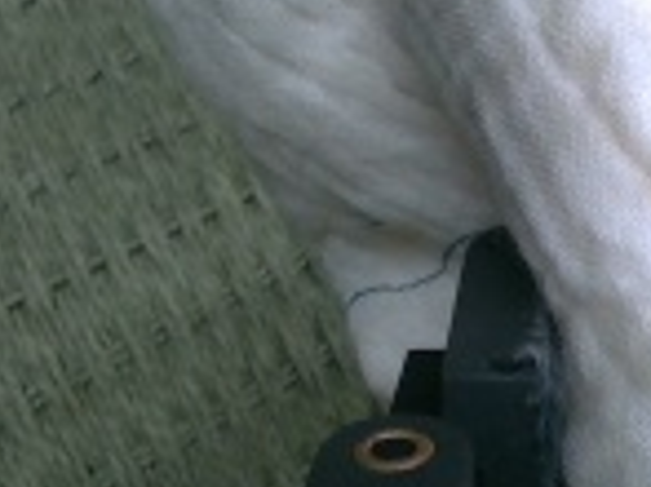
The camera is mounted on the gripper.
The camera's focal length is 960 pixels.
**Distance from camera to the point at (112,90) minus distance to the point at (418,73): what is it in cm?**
18.9 centimetres

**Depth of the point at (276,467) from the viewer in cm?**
26.1 centimetres

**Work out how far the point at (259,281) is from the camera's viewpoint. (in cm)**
27.3 centimetres

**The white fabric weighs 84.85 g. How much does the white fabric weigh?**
It weighs 84.85 g.

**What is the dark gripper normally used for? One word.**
Grasping

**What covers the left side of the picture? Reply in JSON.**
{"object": "green woven mat"}

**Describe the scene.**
A green woven surface fills the left side, with rumpled white cloth across the top and right. A dark gripper part reaches in from the bottom, with a brass-colored ring on it. A thin dark thread lies across the cloth near the gripper.

